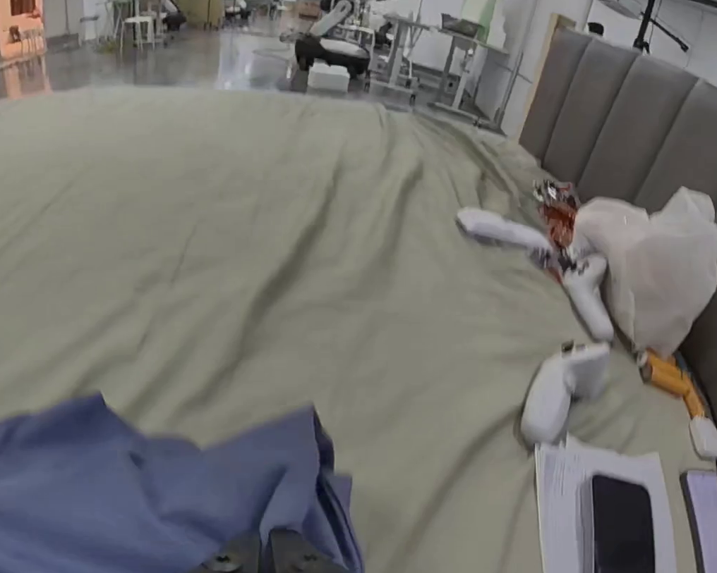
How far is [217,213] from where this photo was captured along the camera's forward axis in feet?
1.38

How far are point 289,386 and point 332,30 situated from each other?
13.916 ft

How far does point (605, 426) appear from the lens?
1.051ft

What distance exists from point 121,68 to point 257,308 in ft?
14.43

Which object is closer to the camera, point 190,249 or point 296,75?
point 190,249

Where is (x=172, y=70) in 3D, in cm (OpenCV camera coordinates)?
(-164.9, -219.0, 329.9)

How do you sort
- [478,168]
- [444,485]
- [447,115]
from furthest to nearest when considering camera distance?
[447,115], [478,168], [444,485]

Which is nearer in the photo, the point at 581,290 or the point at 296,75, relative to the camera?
the point at 581,290

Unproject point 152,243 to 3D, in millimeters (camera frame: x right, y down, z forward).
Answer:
(-197, -48, 356)

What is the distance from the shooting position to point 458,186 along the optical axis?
0.62 meters

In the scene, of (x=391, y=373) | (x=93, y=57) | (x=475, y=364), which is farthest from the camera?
(x=93, y=57)

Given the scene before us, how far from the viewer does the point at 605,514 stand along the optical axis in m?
0.23

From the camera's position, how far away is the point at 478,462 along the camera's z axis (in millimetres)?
259

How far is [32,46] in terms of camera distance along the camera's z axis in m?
4.00

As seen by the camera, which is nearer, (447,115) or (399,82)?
(447,115)

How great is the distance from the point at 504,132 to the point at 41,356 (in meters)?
3.48

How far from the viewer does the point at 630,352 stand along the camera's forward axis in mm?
428

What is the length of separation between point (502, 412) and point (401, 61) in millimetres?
4056

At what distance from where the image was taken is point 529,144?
3.076 ft

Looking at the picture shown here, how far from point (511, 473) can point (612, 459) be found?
0.12m

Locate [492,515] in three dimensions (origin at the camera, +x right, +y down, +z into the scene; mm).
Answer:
(96, 144, 229)

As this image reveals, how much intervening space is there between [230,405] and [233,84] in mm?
3408

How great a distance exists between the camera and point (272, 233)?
1.339ft
